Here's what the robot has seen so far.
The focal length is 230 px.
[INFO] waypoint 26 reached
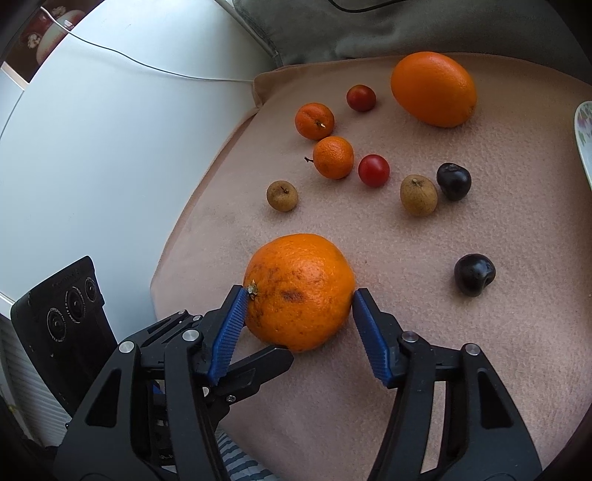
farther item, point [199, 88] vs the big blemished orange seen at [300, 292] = point [199, 88]
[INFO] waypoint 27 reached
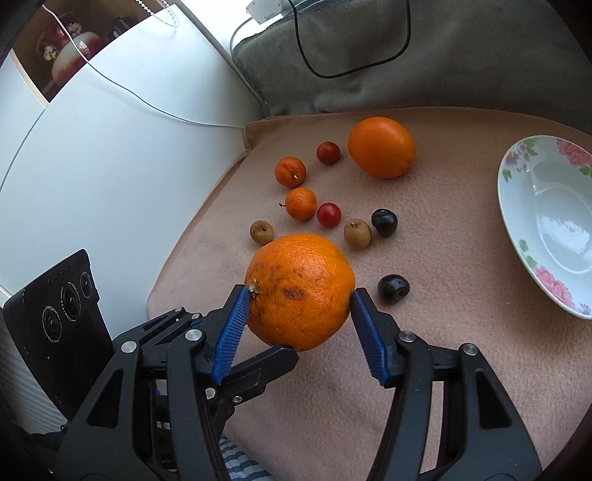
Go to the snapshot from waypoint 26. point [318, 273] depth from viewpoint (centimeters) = 10.9
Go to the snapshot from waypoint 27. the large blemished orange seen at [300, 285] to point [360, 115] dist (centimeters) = 30.0
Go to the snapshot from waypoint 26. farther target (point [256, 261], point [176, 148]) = point [176, 148]
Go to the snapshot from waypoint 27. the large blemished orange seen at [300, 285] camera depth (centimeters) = 10.7
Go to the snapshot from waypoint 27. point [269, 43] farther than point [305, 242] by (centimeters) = 14.9
